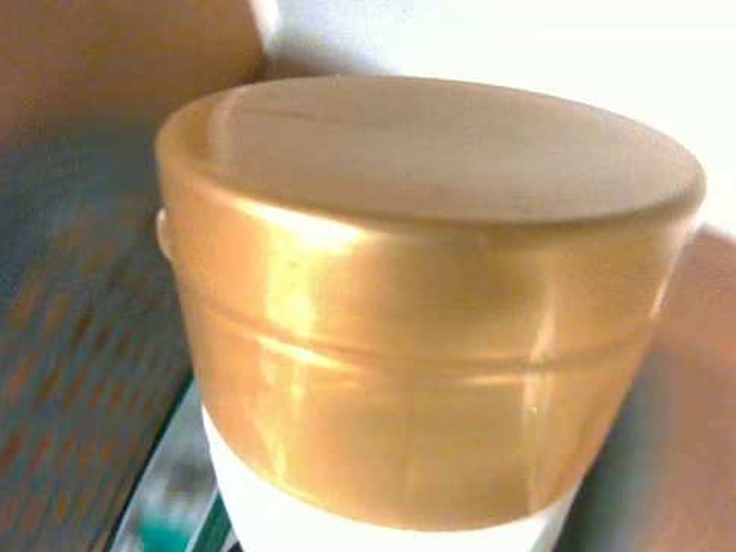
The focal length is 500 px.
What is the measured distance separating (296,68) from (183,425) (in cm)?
40.7

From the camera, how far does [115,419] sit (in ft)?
1.171

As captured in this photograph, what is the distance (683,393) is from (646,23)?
1.081ft

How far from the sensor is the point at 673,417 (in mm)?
448

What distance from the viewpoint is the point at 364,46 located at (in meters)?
0.556

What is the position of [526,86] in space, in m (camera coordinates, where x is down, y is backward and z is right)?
(-0.190, -0.491, 0.160)

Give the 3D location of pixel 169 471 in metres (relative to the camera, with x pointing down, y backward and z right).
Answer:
(0.155, -0.399, -0.156)

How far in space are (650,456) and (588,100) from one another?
0.339m

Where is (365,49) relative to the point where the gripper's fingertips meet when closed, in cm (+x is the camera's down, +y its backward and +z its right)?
(-28.8, -46.4, -0.5)

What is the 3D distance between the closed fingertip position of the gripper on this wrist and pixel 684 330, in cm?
49.0

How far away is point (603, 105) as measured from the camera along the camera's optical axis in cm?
46.5

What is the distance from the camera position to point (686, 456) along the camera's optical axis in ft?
1.436

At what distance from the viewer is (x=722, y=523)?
1.375 feet

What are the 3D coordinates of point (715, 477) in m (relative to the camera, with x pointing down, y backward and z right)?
(0.183, -0.431, 0.315)

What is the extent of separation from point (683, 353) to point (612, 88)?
0.262 meters

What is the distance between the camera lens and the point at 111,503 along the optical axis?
0.373 metres

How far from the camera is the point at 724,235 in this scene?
505 mm

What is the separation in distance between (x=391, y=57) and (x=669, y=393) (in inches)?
17.67

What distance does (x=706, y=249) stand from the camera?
500mm

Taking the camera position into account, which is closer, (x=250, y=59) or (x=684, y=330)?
(x=684, y=330)

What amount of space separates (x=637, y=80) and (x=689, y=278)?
0.208 meters

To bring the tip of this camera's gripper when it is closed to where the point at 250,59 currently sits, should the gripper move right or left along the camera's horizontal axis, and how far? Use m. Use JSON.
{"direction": "left", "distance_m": 0.130}
